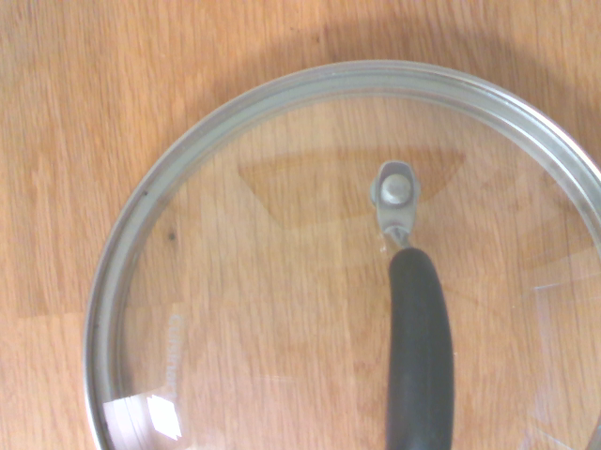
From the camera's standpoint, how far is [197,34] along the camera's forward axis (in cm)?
19.2

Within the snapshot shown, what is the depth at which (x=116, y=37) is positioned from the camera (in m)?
0.188

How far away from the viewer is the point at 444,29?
0.622 feet

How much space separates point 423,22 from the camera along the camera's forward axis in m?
0.189

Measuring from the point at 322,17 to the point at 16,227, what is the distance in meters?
0.123

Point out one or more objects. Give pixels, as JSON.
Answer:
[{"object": "lid", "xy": [272, 281]}]

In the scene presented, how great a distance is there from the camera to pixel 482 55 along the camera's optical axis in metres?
0.190

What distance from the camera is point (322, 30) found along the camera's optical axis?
0.189 metres

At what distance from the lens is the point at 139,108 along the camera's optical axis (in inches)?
7.42

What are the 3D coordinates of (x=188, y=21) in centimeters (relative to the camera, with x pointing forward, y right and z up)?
(19.2, -3.8, 6.7)

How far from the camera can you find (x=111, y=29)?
0.617ft

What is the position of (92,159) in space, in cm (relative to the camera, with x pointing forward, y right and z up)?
(18.9, -6.9, 2.0)

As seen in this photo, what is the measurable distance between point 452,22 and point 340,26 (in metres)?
0.037
